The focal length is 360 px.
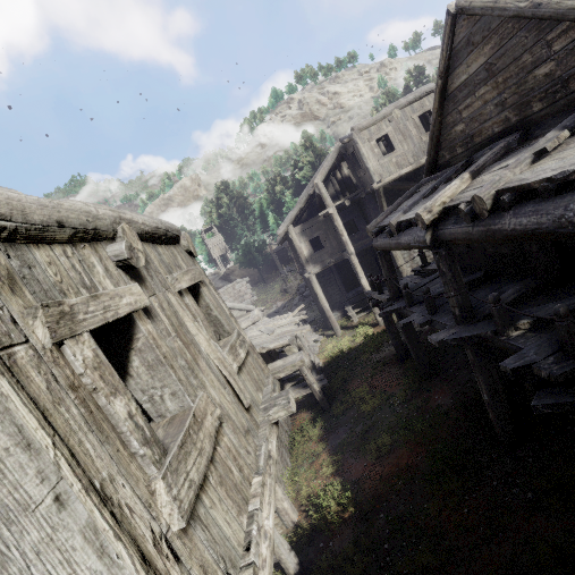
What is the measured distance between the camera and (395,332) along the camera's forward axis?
15120 millimetres

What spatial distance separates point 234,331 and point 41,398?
3902mm

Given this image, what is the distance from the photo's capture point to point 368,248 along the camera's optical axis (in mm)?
25509

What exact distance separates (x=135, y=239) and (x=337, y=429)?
42.0 feet

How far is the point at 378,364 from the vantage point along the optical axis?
16.6 metres

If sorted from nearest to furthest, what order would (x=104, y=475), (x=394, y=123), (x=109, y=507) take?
(x=109, y=507), (x=104, y=475), (x=394, y=123)

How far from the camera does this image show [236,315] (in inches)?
983

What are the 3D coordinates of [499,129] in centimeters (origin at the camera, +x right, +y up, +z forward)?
(473, 351, 821)

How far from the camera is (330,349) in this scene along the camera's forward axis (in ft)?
72.7

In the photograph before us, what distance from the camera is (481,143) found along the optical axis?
900cm

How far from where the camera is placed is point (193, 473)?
92.6 inches

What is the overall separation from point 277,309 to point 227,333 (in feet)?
102

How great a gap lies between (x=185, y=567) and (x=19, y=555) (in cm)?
92

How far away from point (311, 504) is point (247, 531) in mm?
10324

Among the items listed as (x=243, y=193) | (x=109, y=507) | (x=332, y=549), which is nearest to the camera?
(x=109, y=507)

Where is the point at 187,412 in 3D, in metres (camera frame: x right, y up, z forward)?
(-0.81, -1.01, 2.90)

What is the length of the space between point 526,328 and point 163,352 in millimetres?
6510

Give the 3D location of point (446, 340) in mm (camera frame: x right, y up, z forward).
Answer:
(3349, -1130, 7631)

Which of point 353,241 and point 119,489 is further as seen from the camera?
point 353,241

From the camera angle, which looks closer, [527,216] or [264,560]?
[264,560]

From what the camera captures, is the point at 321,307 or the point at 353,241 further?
the point at 321,307

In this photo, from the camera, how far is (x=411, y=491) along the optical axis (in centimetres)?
904

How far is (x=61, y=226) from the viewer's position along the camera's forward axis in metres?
2.55
